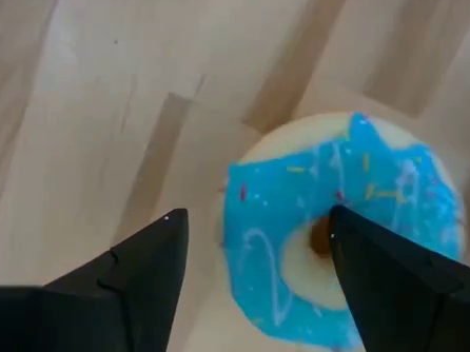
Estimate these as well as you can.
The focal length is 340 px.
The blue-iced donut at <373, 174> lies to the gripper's right.
